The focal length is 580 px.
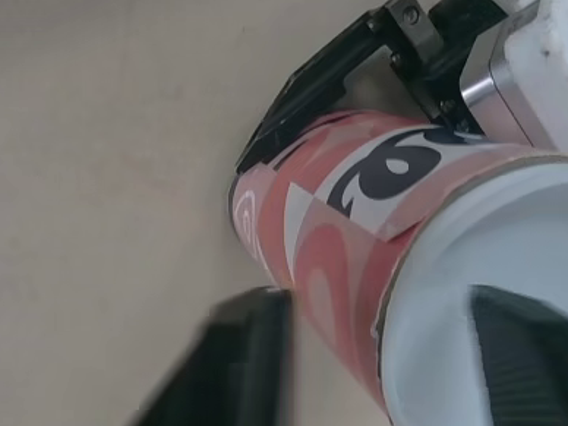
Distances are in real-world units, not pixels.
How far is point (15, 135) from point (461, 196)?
0.170m

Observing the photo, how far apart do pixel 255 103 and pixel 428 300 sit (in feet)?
0.448

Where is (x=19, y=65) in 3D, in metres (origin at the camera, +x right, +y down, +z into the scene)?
(-0.089, -0.050, 0.206)

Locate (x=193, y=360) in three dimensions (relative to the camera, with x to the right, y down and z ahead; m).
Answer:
(-0.011, 0.019, 0.073)

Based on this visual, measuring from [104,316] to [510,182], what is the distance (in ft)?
0.591

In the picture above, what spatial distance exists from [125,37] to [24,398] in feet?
0.474

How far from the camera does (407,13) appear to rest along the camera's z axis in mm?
181

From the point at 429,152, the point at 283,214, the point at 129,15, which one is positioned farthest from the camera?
the point at 129,15

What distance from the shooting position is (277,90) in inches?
8.87

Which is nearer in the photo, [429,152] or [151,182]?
[429,152]

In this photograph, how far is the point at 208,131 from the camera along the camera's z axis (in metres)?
0.224

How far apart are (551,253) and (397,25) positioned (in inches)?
3.93

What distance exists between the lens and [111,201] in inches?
8.74

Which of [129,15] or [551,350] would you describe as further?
[129,15]

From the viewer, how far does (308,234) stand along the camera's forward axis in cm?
14.1

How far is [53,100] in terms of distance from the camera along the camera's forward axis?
8.28 inches

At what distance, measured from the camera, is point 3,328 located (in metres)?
0.224

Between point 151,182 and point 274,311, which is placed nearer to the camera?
point 274,311

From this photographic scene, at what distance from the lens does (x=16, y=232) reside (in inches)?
8.56

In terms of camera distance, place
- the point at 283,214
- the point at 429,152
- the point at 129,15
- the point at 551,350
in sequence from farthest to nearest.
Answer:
the point at 129,15 → the point at 283,214 → the point at 429,152 → the point at 551,350

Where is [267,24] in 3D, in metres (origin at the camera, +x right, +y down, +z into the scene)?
(-0.006, -0.070, 0.220)

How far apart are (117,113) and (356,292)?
137mm

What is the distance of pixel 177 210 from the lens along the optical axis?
0.228 m
